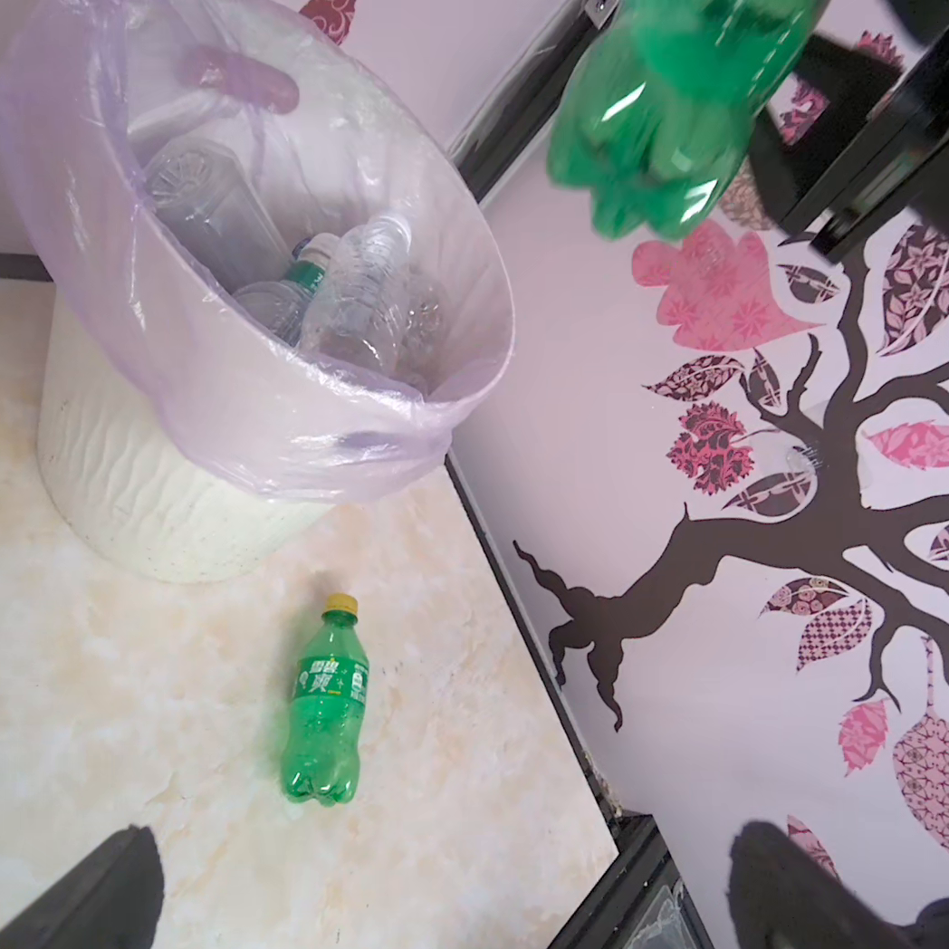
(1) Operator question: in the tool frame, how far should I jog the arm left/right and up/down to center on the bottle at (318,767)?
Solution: 8.8 cm left and 27.6 cm down.
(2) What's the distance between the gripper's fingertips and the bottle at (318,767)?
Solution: 39.6 cm.
